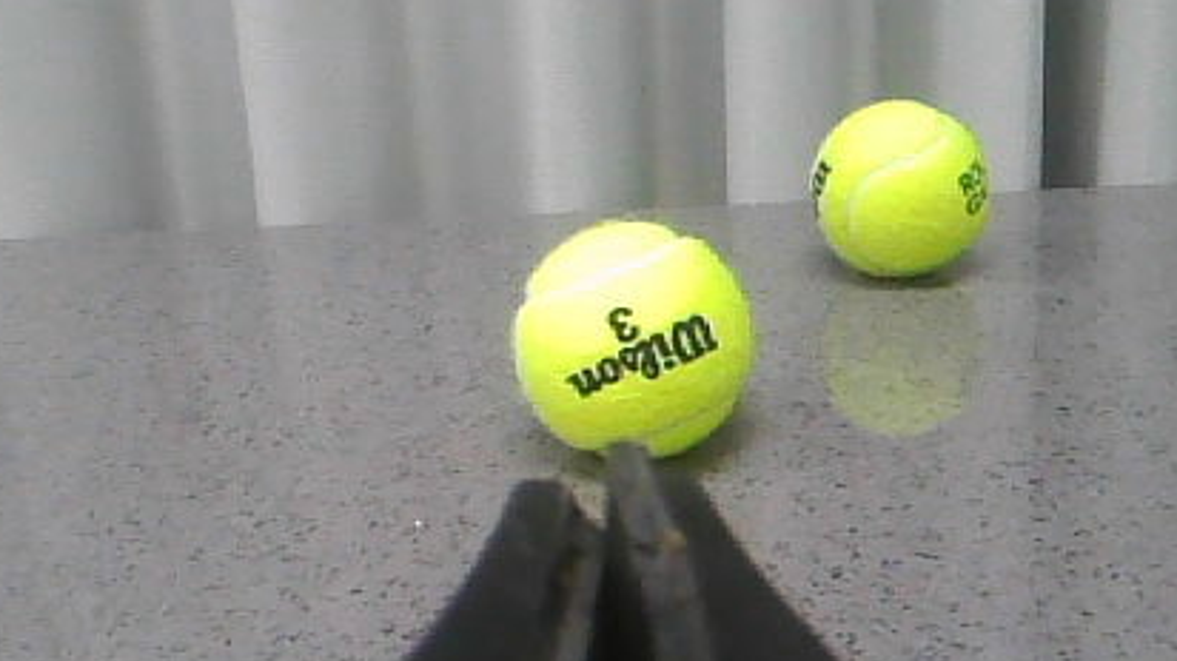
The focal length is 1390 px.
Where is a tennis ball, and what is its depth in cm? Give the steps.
Position in the image: (631, 326)
Edge pixels: (514, 339), (753, 339)
Size in the image = 753 - 514 = 239 px
Physical size ≈ 6.7 cm
Distance from the camera = focal length · physical size / size in the image = 1390 · 6.7 / 239 = 39.0 cm
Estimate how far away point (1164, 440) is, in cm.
39.3
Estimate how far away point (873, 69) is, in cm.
67.3
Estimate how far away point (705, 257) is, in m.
0.39
